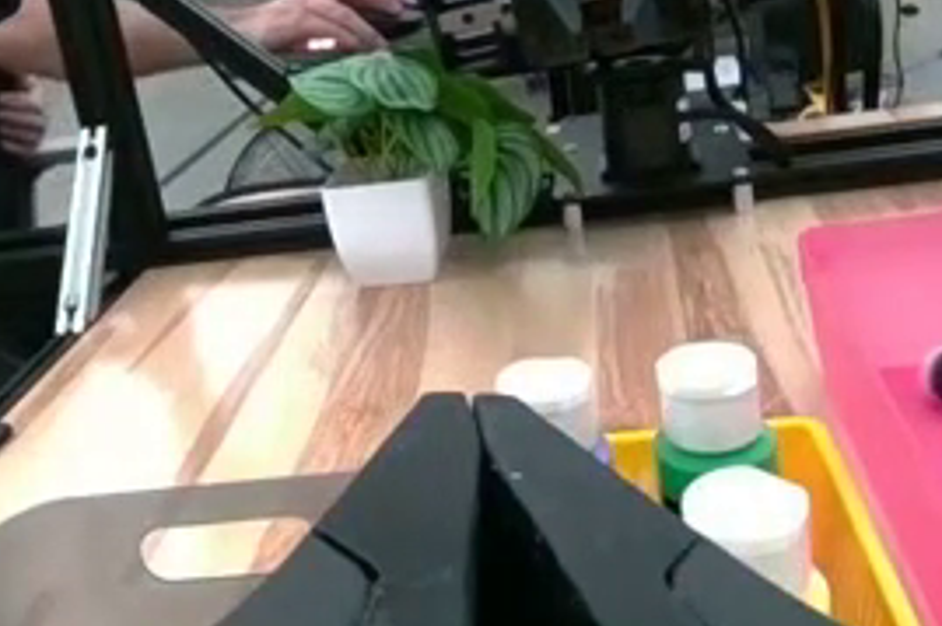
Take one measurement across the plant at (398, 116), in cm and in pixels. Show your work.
Physical size ~ 15.2 cm
Endpoints: (311, 70), (540, 191)
Apparent size = sqrt((540 - 311)**2 + (191 - 70)**2) = 259 px
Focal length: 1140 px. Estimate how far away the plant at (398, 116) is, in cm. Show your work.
Depth = focal length * physical size / apparent size = 1140 * 15.2 / 259 = 66.9 cm
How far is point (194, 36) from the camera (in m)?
0.784
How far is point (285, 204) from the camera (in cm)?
85.1
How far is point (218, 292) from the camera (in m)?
0.756
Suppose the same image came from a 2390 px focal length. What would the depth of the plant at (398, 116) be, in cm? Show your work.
Depth = focal length * physical size / apparent size = 2390 * 15.2 / 259 = 140.3 cm
